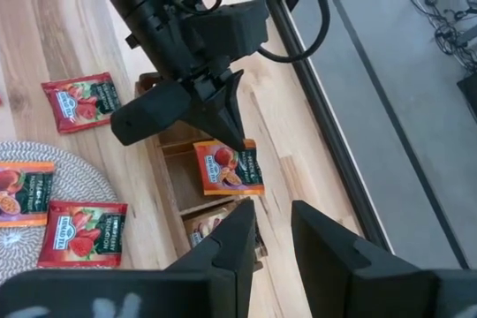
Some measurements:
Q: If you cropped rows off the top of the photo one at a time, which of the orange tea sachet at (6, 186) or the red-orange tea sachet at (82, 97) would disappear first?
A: the red-orange tea sachet
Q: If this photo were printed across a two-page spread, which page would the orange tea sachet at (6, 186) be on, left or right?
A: left
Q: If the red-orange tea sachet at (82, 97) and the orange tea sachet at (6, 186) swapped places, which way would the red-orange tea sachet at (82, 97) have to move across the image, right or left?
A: left
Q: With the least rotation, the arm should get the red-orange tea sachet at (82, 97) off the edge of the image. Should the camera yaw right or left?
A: right
